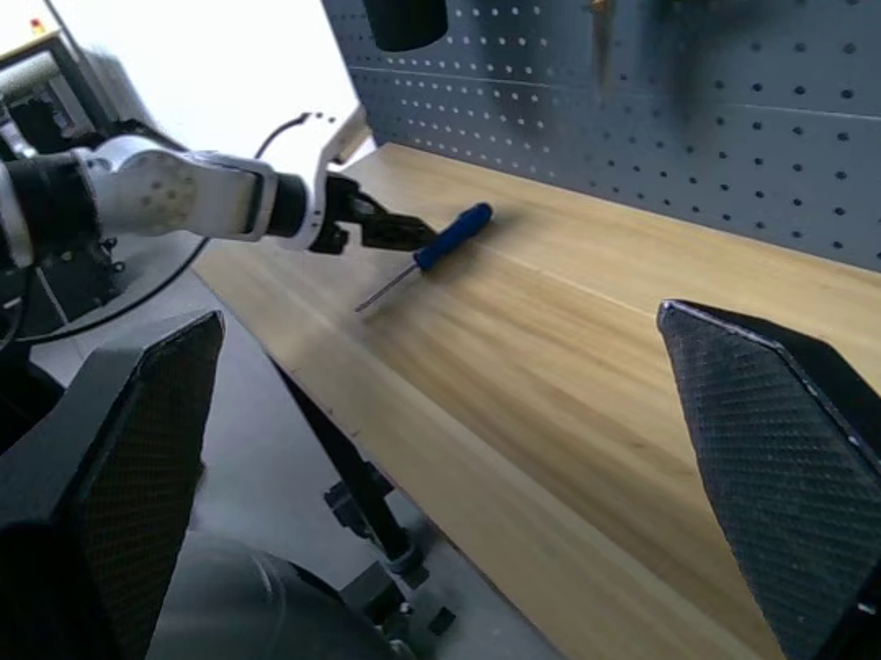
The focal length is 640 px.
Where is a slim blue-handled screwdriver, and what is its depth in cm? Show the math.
Position in the image: (474, 219)
Edge pixels: (355, 311), (490, 207)
Span in pixels = √((490 - 355)² + (311 - 207)²) = 170 px
Actual span ≈ 15.2 cm
Distance from the camera = focal length · actual span / span in pixels = 640 · 15.2 / 170 = 57.2 cm
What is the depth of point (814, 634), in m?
0.068
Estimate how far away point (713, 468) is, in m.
0.088
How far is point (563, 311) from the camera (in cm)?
44.2
